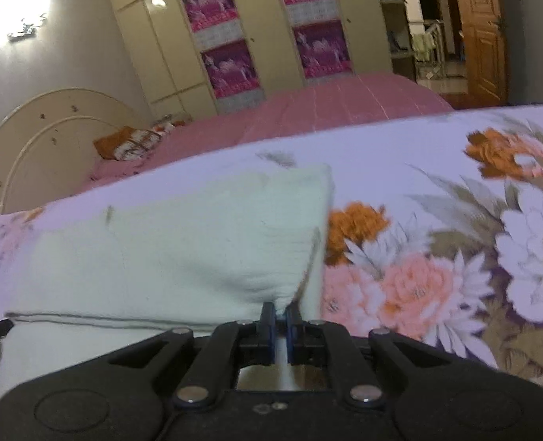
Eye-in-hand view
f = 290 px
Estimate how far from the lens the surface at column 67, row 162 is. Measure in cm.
134.5cm.
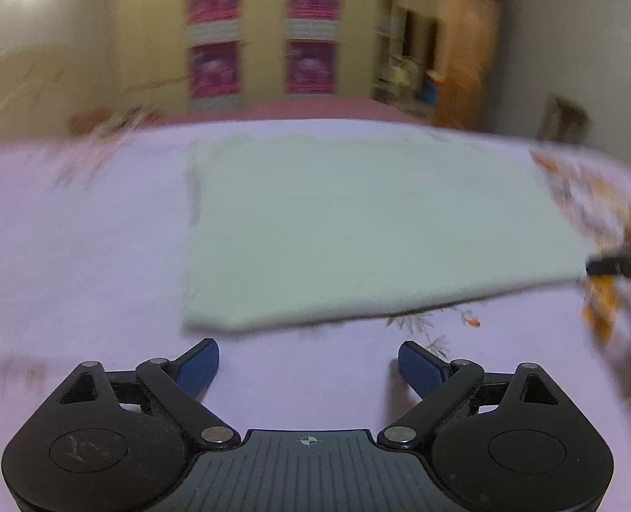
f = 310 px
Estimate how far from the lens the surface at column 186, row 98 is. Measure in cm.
206.6cm.
